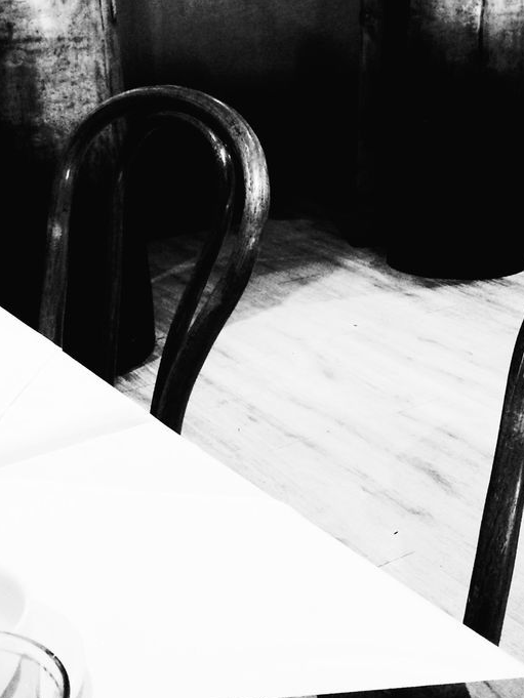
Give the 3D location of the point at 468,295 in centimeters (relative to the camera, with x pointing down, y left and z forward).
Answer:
(-18, -71, 348)

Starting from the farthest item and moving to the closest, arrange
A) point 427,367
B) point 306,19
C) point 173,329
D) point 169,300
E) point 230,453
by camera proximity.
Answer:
point 306,19 > point 169,300 > point 427,367 > point 230,453 > point 173,329

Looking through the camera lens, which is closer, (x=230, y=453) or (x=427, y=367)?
(x=230, y=453)

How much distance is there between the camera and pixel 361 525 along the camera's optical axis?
7.05 feet

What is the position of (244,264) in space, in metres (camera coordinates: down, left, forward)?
(-0.10, 0.02, 1.19)

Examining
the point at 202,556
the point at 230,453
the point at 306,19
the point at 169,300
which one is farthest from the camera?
the point at 306,19

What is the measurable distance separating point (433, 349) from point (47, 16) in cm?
142

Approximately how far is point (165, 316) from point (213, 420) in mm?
857

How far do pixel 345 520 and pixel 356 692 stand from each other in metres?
1.61

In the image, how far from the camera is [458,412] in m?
2.64

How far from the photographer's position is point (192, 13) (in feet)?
13.3

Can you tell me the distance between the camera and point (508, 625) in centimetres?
180

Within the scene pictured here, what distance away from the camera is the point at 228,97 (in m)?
4.26

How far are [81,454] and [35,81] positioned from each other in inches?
75.6

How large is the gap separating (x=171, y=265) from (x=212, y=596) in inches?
127

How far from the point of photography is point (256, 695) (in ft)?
1.92

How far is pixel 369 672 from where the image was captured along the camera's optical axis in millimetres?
599

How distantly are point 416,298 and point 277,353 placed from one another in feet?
2.18

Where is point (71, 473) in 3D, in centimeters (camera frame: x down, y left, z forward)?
(10, 16, 84)

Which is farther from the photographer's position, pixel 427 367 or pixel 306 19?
pixel 306 19

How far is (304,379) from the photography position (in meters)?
2.86

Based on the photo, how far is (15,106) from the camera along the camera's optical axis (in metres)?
2.59

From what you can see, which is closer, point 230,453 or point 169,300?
point 230,453
